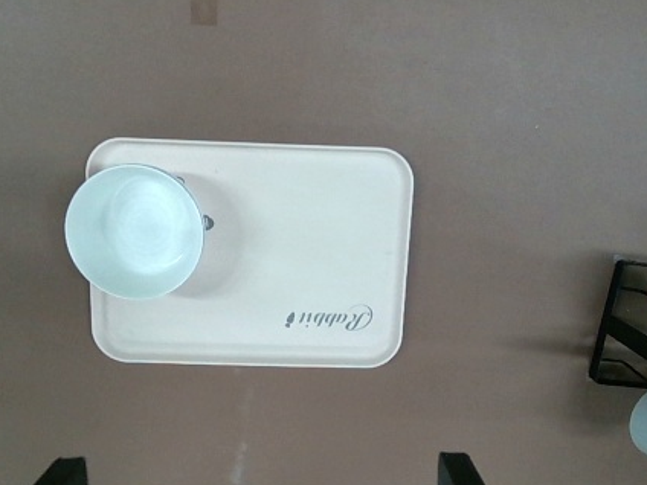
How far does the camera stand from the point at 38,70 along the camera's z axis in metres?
0.529

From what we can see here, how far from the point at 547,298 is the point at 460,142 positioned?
0.183 metres

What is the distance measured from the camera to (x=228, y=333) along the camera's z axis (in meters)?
0.589

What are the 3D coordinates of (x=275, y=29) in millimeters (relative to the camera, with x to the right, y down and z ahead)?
(-44, -193, 535)

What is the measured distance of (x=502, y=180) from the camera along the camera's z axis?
0.576 m

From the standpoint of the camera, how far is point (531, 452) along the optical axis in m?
0.640

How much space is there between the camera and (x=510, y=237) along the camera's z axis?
0.588 meters

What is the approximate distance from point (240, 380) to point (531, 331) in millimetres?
302

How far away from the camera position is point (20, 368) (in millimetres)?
587

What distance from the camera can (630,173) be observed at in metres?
0.582

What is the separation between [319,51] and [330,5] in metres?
0.041

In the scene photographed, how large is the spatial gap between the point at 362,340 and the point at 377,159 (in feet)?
0.597

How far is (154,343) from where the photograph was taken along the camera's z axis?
0.587 m

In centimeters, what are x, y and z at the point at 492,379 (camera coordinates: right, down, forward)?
(17.5, 14.2, 61.9)

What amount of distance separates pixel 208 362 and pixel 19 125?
28.9cm

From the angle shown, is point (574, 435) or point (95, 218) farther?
point (574, 435)

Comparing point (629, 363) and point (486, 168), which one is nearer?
point (486, 168)

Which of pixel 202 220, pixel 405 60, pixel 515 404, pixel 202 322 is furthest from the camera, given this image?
pixel 515 404

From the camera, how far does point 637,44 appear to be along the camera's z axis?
55.7cm

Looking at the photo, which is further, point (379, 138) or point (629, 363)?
point (629, 363)

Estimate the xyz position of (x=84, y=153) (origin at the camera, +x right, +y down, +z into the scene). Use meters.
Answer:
(-0.225, -0.084, 0.547)

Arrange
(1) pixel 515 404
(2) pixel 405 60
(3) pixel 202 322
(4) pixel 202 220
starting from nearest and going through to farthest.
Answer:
(4) pixel 202 220
(2) pixel 405 60
(3) pixel 202 322
(1) pixel 515 404

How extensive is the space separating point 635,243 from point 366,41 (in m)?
0.333
